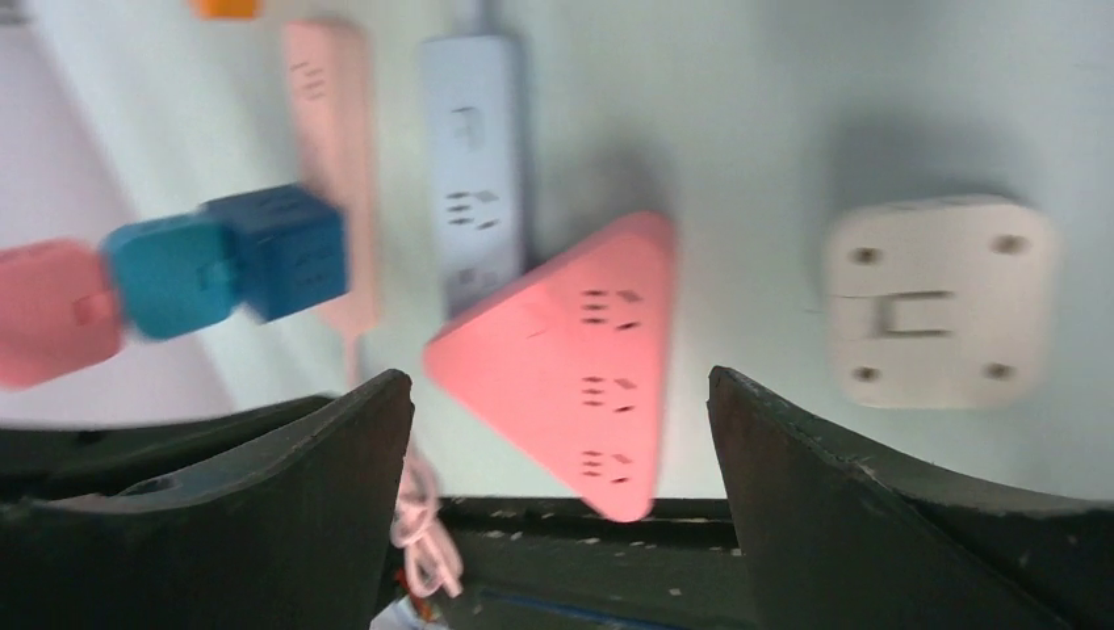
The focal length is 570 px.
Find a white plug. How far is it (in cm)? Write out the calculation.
Pixel: (941, 263)
Edge pixels: (942, 198), (942, 407)
Size in pixels = 407 - 198 = 209 px
True size ≈ 6.6 cm
Depth = focal length · true size / size in pixels = 570 · 6.6 / 209 = 18.0 cm
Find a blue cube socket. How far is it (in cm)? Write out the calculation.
Pixel: (284, 223)
Edge pixels: (264, 191), (307, 307)
Size in pixels = √((307 - 264)² + (307 - 191)²) = 124 px
True size ≈ 7.4 cm
Depth = focal length · true size / size in pixels = 570 · 7.4 / 124 = 34.0 cm
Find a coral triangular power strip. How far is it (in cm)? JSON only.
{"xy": [547, 357], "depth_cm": 25.3}
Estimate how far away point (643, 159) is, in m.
0.237
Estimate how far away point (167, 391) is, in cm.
73.6
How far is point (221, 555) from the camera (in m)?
0.066
